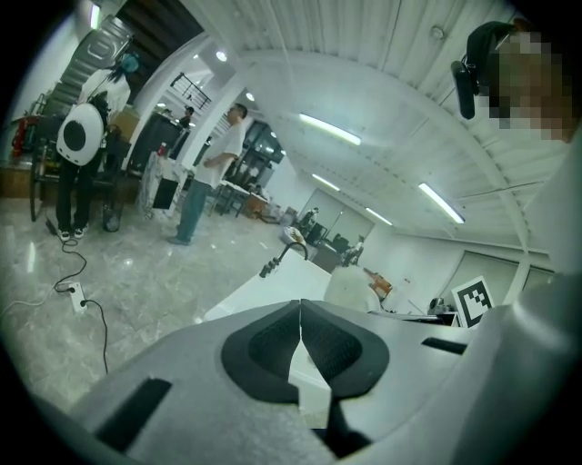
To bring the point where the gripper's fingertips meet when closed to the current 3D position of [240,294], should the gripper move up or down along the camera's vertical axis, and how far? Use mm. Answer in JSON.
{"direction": "down", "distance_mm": 257}

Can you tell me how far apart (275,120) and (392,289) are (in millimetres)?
6038

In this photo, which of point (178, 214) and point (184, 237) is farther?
point (178, 214)

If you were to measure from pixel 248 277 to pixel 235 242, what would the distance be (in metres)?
0.879

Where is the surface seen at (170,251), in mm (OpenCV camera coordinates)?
(-1374, 192, 1200)

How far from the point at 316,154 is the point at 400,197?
274.8 cm

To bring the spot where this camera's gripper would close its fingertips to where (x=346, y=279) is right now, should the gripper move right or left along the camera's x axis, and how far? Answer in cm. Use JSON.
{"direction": "right", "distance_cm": 7.1}

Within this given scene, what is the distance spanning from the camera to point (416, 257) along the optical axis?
3627 mm

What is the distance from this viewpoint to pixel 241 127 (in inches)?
48.45

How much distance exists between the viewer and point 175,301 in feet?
2.664

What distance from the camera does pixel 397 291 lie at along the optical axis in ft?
11.334

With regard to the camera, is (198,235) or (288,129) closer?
(198,235)

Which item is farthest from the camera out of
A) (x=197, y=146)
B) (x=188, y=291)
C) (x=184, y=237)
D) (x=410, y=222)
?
(x=410, y=222)

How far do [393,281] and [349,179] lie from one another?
3.701 m

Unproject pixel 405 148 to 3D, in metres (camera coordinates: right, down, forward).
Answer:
(1.827, -1.432, 1.732)

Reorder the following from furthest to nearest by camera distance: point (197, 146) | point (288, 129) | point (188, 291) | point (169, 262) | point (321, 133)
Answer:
point (288, 129) → point (321, 133) → point (197, 146) → point (169, 262) → point (188, 291)

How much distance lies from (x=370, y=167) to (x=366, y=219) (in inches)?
93.27

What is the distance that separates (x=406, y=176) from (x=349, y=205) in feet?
8.504

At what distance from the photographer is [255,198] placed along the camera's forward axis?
4304 millimetres

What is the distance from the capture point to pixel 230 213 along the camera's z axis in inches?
140.62

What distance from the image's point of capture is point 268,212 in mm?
5365

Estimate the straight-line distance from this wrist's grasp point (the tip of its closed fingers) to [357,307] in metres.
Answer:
0.133

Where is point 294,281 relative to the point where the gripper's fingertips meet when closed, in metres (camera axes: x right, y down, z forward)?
(-0.030, 0.561, 1.579)

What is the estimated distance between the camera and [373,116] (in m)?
1.565

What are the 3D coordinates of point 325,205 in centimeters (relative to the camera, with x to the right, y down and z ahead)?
(109.8, -105.5, 507.6)

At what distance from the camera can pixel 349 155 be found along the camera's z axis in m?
3.002

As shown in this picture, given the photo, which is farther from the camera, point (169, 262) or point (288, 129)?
point (288, 129)
